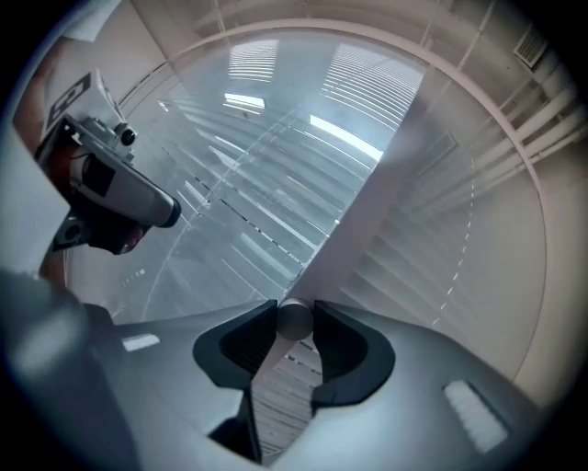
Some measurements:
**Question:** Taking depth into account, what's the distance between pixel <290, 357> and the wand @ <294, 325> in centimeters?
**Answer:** 4.3 centimeters

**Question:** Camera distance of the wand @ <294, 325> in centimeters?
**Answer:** 10.2 centimeters

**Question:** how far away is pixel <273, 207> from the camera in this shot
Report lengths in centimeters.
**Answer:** 16.0 centimeters

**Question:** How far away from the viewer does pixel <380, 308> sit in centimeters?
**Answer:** 11.6 centimeters

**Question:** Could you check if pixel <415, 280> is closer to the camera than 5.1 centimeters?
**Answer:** No

